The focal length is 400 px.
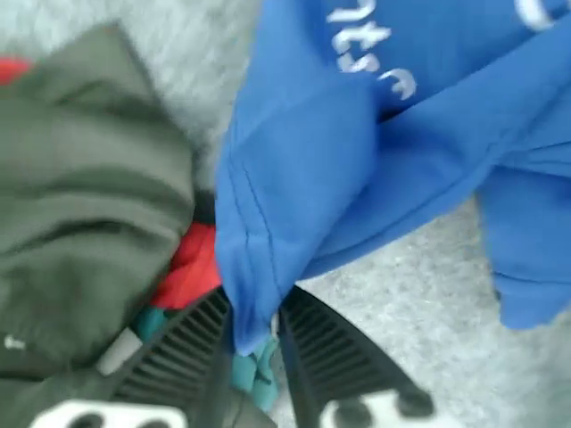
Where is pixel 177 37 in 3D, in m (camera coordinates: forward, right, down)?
(0.155, -0.041, -0.068)

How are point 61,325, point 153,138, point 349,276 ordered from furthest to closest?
point 349,276 → point 153,138 → point 61,325

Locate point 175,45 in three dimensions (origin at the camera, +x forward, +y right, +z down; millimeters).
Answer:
(156, -42, -65)

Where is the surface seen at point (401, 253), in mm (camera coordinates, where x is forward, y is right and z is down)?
(179, 52, 17)

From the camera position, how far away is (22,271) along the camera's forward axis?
4.67 inches

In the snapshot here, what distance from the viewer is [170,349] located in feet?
0.306

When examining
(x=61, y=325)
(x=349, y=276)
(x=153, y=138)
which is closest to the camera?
(x=61, y=325)

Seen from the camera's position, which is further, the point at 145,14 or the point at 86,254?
the point at 145,14

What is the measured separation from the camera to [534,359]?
19.2cm

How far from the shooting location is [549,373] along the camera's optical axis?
194 millimetres

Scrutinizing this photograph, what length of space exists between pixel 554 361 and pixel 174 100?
21.1 cm

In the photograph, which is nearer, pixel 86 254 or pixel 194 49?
pixel 86 254

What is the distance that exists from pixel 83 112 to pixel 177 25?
0.049 m

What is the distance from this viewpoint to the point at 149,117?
154mm

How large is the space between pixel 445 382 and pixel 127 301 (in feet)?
0.510

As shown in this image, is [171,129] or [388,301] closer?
[171,129]

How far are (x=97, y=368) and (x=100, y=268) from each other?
3.0cm

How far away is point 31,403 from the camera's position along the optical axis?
0.324 ft

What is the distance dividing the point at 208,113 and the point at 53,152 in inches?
2.28

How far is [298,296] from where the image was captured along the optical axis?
119mm

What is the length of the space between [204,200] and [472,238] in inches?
4.61

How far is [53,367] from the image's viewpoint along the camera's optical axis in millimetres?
110

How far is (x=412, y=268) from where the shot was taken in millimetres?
181
